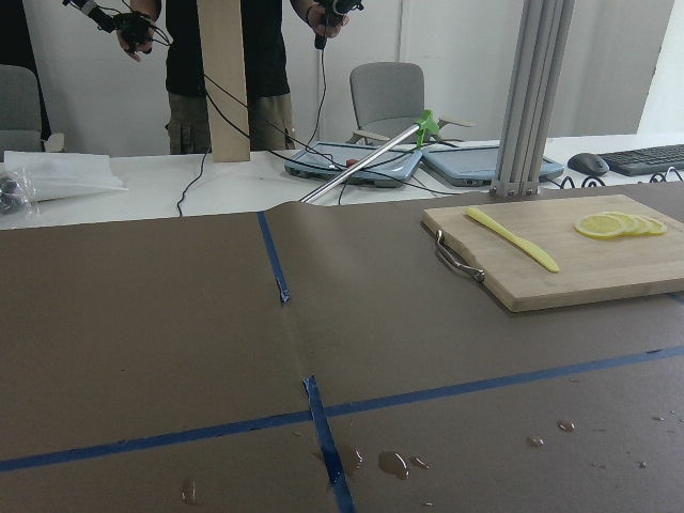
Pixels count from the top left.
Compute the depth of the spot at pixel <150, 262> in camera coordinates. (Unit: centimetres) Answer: 56.3 cm.
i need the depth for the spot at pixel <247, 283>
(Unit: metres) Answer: 0.528 m.
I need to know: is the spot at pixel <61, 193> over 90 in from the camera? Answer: No.
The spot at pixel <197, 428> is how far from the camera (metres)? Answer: 0.350 m.
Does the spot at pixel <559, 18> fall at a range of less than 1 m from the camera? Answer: Yes.
